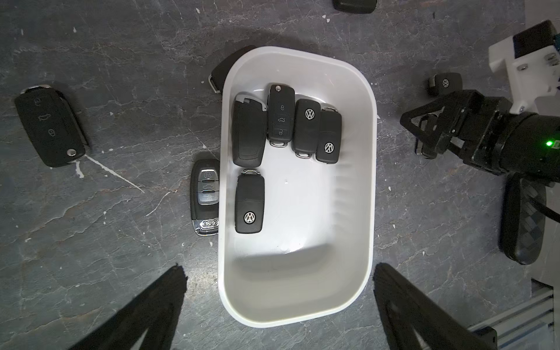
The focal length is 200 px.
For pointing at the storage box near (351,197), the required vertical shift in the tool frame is down.
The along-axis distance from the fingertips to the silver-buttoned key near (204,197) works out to 0.115 m.
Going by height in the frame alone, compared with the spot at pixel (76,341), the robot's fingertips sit higher.
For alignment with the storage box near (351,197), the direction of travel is right.
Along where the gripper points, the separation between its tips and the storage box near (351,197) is 0.140 m.
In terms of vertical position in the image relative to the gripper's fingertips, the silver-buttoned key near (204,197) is further up.
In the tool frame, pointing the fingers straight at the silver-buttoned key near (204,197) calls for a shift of 0.082 m to the left and 0.035 m down.
